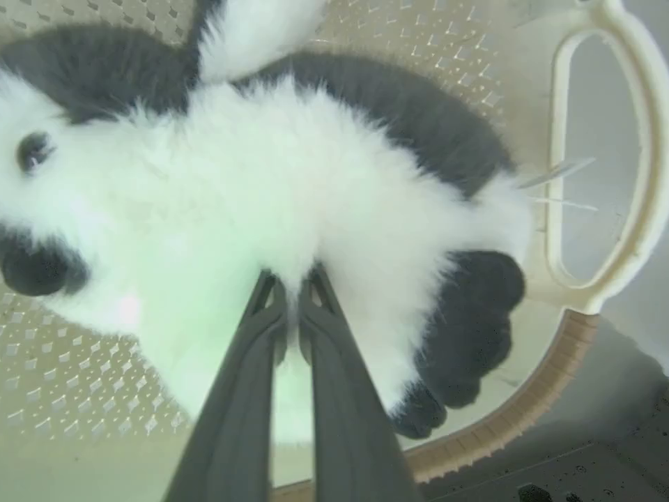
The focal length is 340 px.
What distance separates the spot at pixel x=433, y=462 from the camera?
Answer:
The range from the camera to the spot at pixel x=433, y=462 is 5.9 inches.
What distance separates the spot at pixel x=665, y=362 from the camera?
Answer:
The range from the camera to the spot at pixel x=665, y=362 is 15.1 inches.
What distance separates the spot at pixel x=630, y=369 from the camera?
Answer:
The range from the camera to the spot at pixel x=630, y=369 is 14.8 inches.
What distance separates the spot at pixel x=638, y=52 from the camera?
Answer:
The range from the camera to the spot at pixel x=638, y=52 is 4.8 inches.
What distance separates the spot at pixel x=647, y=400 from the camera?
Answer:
The range from the camera to the spot at pixel x=647, y=400 is 15.3 inches.
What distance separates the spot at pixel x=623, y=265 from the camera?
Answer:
The range from the camera to the spot at pixel x=623, y=265 is 5.5 inches.
